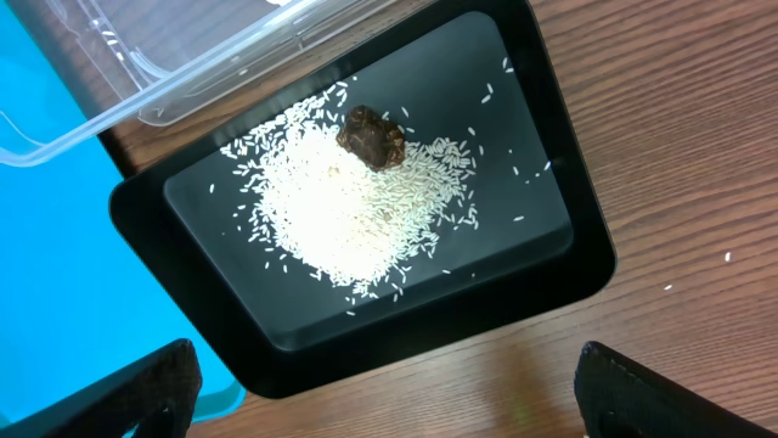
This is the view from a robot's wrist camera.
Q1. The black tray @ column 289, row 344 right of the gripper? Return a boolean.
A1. false

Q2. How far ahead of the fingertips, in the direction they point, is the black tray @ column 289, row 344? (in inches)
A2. Moving straight along its axis, the tool tip reaches the level of the black tray @ column 289, row 344 after 7.1 inches.

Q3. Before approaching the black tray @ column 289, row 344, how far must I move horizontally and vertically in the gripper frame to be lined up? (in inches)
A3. The alignment correction needed for the black tray @ column 289, row 344 in gripper coordinates is 3.2 inches left and 6.3 inches down.

